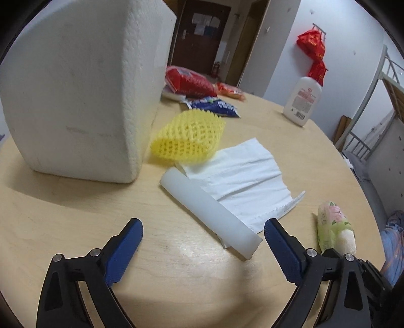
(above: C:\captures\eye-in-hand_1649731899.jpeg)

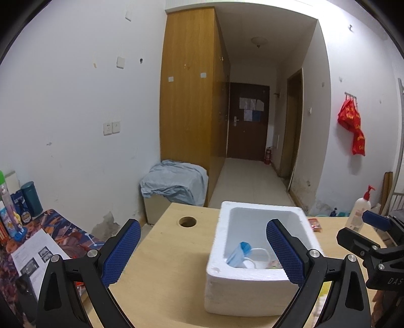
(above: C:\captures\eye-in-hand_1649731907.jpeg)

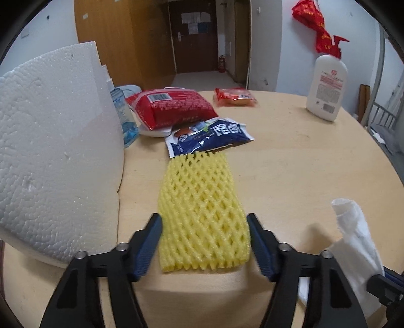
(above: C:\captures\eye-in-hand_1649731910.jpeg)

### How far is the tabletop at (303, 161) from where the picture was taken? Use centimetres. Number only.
17.4

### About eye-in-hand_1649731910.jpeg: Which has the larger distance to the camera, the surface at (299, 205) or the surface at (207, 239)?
surface at (299, 205)

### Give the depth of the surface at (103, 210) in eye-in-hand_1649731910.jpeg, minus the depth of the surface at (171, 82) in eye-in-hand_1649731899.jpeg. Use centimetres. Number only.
-13.0

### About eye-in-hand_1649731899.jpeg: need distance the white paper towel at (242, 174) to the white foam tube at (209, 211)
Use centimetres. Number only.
6.0

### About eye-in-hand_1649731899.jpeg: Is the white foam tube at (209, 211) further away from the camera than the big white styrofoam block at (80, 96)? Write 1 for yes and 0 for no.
1

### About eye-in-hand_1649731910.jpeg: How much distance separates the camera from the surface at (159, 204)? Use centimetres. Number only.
12.6

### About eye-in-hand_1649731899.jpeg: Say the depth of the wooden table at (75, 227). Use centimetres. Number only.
9.8

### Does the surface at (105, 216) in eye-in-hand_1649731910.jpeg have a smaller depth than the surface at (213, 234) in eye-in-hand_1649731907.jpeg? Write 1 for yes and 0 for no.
1

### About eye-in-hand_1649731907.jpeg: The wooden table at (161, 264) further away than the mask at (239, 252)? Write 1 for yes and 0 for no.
1

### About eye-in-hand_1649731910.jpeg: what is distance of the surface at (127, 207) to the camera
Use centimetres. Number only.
14.9

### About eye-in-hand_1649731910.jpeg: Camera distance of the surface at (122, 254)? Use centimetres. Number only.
6.8

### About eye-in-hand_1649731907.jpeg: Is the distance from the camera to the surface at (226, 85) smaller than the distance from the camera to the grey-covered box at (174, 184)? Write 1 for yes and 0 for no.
0

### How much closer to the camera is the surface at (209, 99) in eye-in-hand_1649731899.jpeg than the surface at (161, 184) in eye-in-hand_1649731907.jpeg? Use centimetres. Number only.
108.9

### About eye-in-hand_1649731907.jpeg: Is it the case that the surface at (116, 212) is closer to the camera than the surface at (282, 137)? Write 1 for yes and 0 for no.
1

